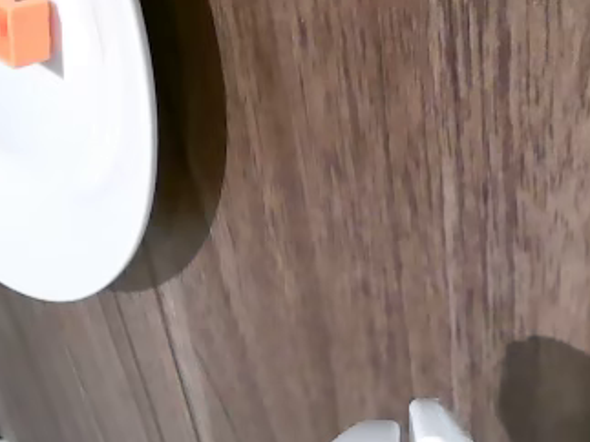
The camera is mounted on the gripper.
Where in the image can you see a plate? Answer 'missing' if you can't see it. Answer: (x=70, y=190)
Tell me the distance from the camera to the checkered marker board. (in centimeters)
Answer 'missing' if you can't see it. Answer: missing
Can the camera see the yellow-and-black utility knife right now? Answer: No
